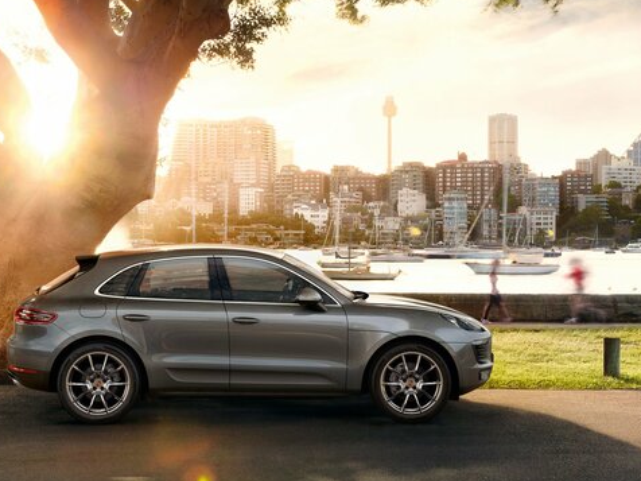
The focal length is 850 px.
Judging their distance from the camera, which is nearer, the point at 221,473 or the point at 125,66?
the point at 221,473

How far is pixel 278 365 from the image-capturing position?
755 cm

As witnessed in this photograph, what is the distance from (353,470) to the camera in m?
5.99

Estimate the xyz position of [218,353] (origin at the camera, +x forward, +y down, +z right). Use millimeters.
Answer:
(7593, 1005, -902)

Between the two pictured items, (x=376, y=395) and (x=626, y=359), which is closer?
(x=376, y=395)

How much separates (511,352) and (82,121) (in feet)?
26.1

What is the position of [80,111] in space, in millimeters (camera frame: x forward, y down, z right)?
(11719, -1764, -3279)

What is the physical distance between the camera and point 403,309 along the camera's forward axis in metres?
7.72

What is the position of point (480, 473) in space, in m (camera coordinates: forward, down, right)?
(5.90, 1.62, 1.11)

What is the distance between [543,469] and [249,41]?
12972 millimetres

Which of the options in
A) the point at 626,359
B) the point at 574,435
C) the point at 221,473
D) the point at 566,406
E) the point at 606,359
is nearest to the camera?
the point at 221,473

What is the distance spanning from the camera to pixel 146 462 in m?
6.24

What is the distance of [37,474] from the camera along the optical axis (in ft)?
19.4

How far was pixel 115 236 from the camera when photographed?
16.7 m

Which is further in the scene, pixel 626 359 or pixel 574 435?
pixel 626 359

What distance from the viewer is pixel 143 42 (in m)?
11.5

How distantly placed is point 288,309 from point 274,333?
25 centimetres

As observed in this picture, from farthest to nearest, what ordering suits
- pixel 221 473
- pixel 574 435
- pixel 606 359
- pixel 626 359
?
pixel 626 359 → pixel 606 359 → pixel 574 435 → pixel 221 473

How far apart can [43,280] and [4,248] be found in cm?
69

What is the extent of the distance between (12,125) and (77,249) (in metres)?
2.09

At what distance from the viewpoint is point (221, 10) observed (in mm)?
11174

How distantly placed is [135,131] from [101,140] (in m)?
0.45

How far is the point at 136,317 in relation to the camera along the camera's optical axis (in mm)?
7632
